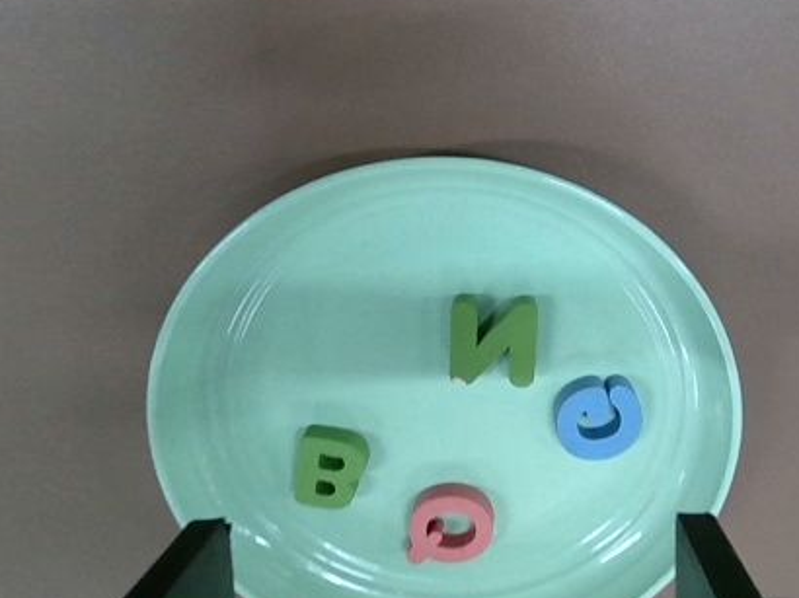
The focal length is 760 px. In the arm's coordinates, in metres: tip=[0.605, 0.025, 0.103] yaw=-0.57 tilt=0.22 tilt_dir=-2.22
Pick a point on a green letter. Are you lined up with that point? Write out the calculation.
Green letter: at (509, 330)
Where the gripper would land: (472, 334)
Error right in the picture ~ 0.012 m
Error up in the picture ~ 0.001 m
Picture right, in the arm's axes = (cos(yaw), sin(yaw)) = (cos(-0.57), sin(-0.57)) = (0.842, -0.540)
Picture up, in the arm's axes = (-sin(yaw), cos(yaw)) = (0.540, 0.842)
Move = error right * picture right + error up * picture up = 0.012 * (0.842, -0.540) + 0.001 * (0.540, 0.842) = (0.011, -0.006) m
New position = tip + move = (0.605, 0.025) + (0.011, -0.006) = (0.616, 0.019) m
Distance to move = sqrt(0.011**2 + (-0.006)**2) = 0.013 m
Lined up (within 0.02 m)? 0.013 < 0.02, so yes
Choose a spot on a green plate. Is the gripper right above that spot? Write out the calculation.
Green plate: at (310, 320)
Where the gripper would land: (472, 334)
Error right in the picture ~ -0.057 m
Error up in the picture ~ 0.003 m
Picture right, in the arm's axes = (cos(yaw), sin(yaw)) = (cos(-0.57), sin(-0.57)) = (0.842, -0.540)
Picture up, in the arm's axes = (-sin(yaw), cos(yaw)) = (0.540, 0.842)
Move = error right * picture right + error up * picture up = -0.057 * (0.842, -0.540) + 0.003 * (0.540, 0.842) = (-0.046, 0.033) m
New position = tip + move = (0.605, 0.025) + (-0.046, 0.033) = (0.559, 0.058) m
Distance to move = sqrt((-0.046)**2 + 0.033**2) = 0.057 m
Lined up (within 0.02 m)? 0.057 >= 0.02, so no
